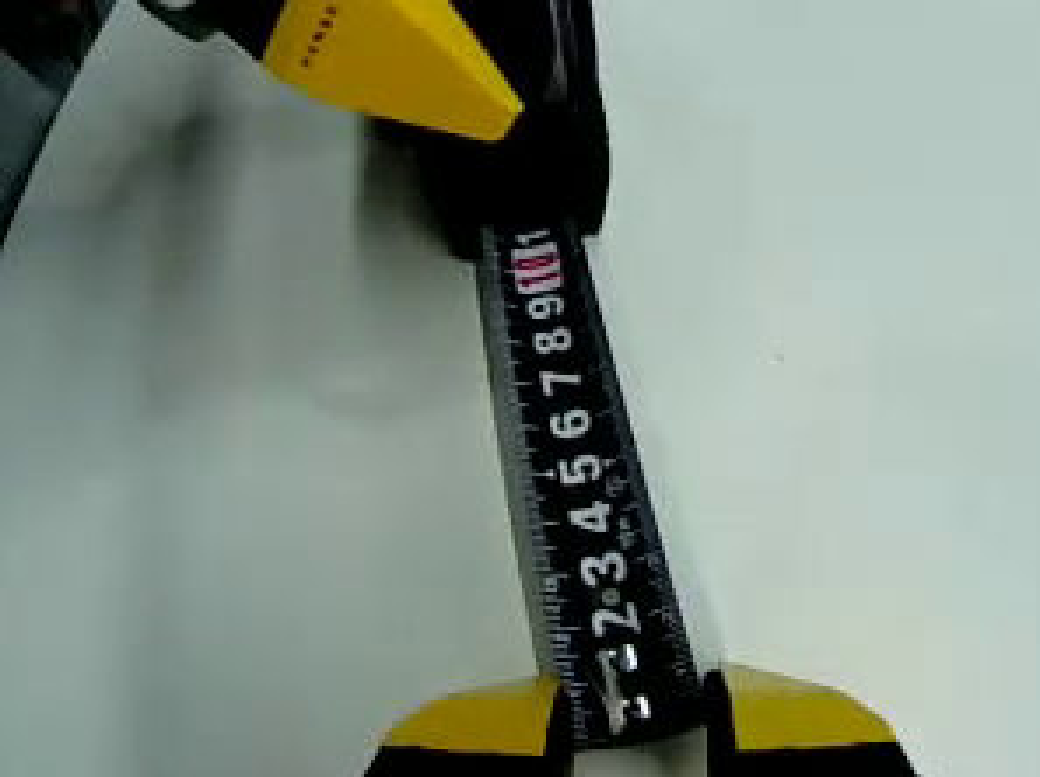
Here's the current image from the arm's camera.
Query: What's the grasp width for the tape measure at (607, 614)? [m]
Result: 0.024 meters wide.
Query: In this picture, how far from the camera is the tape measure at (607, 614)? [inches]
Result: Depth: 4.6 inches.
